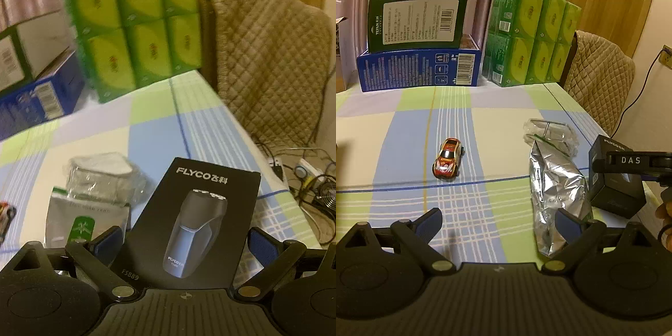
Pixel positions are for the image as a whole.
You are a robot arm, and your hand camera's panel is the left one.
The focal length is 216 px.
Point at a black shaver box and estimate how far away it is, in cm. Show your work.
Location: (194, 223)
Opposite edges: (141, 213), (244, 245)
Size in pixels = √((244 − 141)² + (245 − 213)²) = 108 px
True size ≈ 6.7 cm
Distance = focal length × true size / size in pixels = 216 × 6.7 / 108 = 13.4 cm
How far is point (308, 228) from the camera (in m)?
0.182
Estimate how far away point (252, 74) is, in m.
0.495
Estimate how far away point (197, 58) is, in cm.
42.3
